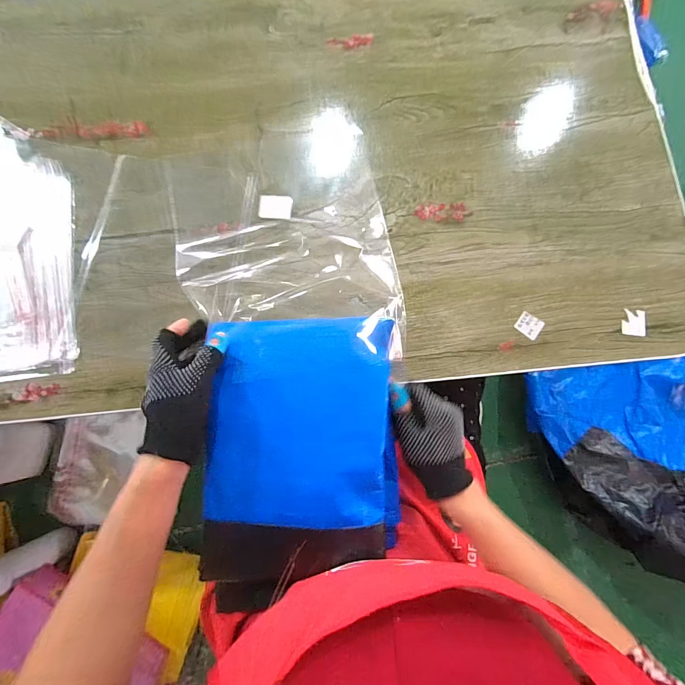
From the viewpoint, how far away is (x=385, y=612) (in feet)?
0.727

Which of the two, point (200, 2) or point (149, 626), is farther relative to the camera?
point (149, 626)

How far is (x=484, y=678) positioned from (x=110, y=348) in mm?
458

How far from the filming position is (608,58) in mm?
498

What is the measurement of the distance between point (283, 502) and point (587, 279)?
45.3cm

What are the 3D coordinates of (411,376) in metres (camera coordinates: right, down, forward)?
(0.083, 0.041, 0.416)

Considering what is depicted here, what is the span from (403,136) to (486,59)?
177mm

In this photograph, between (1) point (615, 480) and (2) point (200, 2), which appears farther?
(1) point (615, 480)

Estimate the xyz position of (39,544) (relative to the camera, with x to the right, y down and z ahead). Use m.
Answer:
(-0.581, 0.387, 0.680)

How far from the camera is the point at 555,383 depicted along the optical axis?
2.677ft

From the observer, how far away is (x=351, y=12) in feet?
1.664

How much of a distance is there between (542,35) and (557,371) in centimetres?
64.4

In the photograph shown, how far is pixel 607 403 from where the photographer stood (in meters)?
0.820

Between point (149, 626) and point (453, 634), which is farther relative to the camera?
point (149, 626)

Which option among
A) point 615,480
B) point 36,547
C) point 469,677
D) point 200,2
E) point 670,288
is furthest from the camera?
point 615,480

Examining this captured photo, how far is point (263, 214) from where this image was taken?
1.469 ft

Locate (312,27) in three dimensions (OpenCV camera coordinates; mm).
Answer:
(-43, -454, 501)

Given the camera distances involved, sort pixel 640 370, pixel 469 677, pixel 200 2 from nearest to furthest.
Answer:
pixel 469 677 → pixel 200 2 → pixel 640 370

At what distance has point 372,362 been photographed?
1.129 ft

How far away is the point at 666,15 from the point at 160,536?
2.452 metres

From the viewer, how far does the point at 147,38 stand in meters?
0.498

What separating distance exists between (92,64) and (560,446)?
3.512ft

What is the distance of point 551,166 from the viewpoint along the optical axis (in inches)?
18.31
